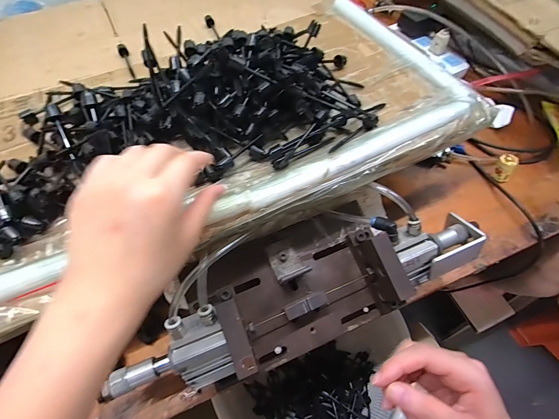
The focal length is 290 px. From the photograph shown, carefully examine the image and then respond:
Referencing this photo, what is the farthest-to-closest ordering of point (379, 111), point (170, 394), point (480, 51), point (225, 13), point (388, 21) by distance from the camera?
point (388, 21) > point (480, 51) > point (225, 13) > point (379, 111) > point (170, 394)

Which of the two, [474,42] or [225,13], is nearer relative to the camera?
[225,13]

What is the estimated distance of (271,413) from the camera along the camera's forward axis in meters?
0.56

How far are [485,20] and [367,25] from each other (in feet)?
0.93

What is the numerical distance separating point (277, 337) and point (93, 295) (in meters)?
0.23

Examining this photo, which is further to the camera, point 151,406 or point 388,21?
point 388,21

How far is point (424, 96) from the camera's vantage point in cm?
38.9

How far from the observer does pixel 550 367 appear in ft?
2.96

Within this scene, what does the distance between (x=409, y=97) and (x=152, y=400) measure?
0.49 meters

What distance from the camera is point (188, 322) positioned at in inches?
11.52

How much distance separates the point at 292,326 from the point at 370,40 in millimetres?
443

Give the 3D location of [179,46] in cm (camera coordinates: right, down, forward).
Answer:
(-11.4, -18.5, 34.5)

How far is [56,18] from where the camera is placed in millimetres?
568

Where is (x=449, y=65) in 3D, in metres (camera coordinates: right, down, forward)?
(0.360, -0.304, 0.624)

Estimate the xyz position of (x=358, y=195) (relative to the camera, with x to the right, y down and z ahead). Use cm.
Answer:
(11.3, -1.9, 41.4)

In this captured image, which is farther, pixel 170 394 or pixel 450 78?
pixel 450 78

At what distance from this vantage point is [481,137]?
57.1cm

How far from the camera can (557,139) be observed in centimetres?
52.4

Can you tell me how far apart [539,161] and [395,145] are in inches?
13.83

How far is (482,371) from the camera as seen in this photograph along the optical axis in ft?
0.71

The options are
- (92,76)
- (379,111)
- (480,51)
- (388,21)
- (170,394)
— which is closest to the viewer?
(170,394)

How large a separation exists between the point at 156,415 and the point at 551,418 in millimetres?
1232

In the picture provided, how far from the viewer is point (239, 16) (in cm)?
53.8
